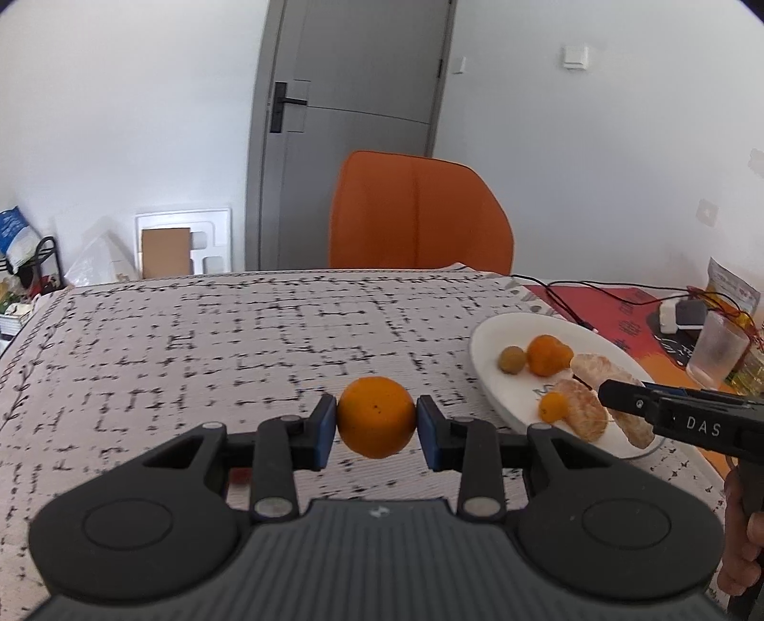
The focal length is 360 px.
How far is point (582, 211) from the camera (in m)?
0.91
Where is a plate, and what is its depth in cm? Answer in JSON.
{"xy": [507, 326], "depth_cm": 34.1}
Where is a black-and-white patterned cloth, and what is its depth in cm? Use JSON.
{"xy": [112, 369], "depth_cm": 24.1}
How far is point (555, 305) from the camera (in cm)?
50.1
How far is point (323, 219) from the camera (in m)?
1.65
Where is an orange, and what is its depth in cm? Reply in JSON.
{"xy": [375, 408], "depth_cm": 13.0}
